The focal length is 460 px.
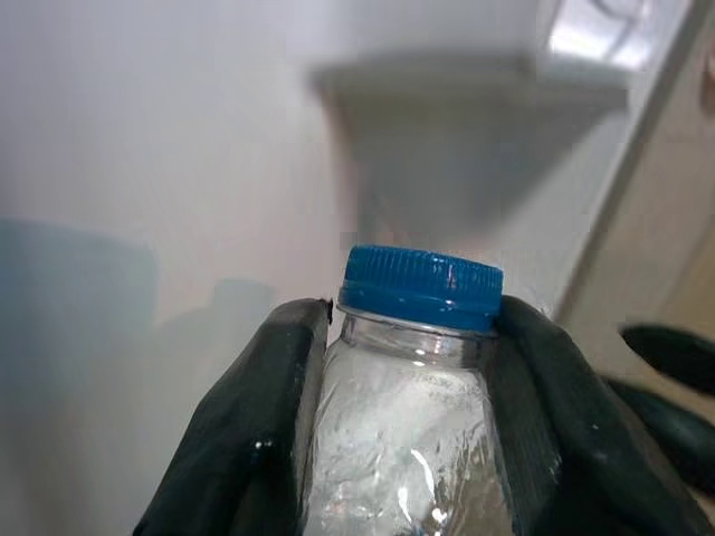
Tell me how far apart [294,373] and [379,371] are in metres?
0.020

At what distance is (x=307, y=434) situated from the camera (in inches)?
3.03

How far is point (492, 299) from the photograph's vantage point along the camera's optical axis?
85 millimetres

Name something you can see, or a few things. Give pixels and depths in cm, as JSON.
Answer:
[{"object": "blue cap", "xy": [422, 285], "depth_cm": 8.1}]

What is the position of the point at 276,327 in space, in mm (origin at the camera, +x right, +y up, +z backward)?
(-15, -11, -81)

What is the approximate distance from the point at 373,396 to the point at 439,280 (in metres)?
0.025

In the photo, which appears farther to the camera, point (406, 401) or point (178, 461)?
point (406, 401)

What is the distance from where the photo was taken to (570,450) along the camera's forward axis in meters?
0.058

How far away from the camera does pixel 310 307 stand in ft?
0.303

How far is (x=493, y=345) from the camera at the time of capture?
8.8cm

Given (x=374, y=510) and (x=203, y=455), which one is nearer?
(x=203, y=455)

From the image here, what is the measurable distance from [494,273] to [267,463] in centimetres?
5.3

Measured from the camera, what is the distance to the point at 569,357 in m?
0.072

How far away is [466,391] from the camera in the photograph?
0.280 ft

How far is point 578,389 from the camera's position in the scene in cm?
6.5

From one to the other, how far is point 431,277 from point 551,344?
0.074 feet

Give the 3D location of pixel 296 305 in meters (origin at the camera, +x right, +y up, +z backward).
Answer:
(-0.013, -0.008, -0.095)
